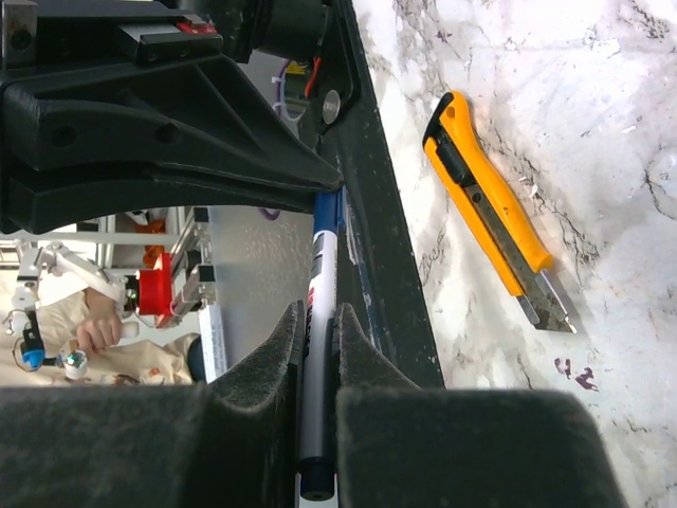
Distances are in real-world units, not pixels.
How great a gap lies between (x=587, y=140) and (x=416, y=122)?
0.411 ft

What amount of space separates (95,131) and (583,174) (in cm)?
20.1

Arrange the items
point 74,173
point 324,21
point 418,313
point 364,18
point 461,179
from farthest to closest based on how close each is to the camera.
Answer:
point 324,21 > point 364,18 > point 418,313 > point 461,179 > point 74,173

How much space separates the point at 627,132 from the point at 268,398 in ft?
0.623

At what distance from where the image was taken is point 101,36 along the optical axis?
5.61 inches

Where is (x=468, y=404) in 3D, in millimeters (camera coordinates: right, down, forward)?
(10, 12, 34)

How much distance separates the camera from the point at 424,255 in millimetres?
285

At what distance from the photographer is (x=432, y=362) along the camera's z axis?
0.279 m

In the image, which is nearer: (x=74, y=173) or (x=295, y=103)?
(x=74, y=173)

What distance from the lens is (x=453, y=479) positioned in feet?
0.100

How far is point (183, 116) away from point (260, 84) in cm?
40.7

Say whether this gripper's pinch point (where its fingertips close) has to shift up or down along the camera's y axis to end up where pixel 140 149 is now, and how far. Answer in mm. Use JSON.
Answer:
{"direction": "up", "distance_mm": 57}

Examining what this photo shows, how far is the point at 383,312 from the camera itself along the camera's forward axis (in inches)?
12.79

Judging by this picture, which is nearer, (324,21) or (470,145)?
(470,145)

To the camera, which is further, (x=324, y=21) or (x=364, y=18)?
(x=324, y=21)

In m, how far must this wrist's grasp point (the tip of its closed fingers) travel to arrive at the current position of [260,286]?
0.411

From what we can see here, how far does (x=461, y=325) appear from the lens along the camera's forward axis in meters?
0.256

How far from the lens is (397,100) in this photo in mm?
311

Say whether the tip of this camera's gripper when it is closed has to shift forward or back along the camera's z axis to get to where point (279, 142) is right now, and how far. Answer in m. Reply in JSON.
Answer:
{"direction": "forward", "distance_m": 0.038}

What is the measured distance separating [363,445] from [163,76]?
0.539 feet

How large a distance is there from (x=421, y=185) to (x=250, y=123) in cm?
14.2

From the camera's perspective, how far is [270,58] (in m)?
0.515

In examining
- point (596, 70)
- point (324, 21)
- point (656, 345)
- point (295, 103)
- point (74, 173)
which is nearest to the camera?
point (74, 173)

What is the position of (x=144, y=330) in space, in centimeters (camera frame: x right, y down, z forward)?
(-48.5, 18.1, 101.2)

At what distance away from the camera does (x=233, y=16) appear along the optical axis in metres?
0.326

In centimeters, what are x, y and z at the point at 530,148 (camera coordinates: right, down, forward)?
(9.9, -5.7, 21.6)

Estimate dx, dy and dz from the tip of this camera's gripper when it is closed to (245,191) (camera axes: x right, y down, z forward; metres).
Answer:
(-0.035, -0.048, 0.029)
